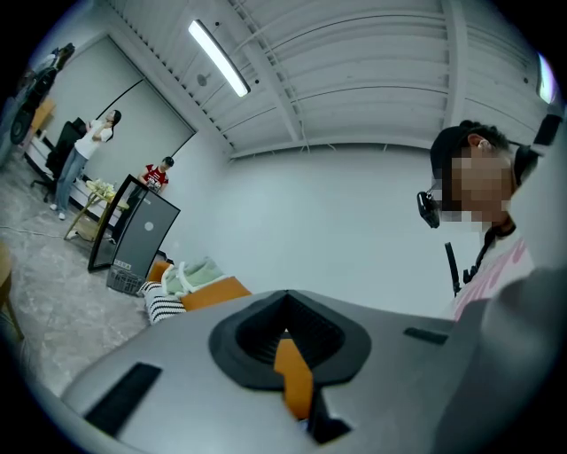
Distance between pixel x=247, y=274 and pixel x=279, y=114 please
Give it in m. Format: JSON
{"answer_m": 1.85}
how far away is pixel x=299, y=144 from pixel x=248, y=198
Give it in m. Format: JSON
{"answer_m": 0.93}
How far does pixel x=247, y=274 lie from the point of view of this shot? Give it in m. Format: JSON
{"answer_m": 1.10}
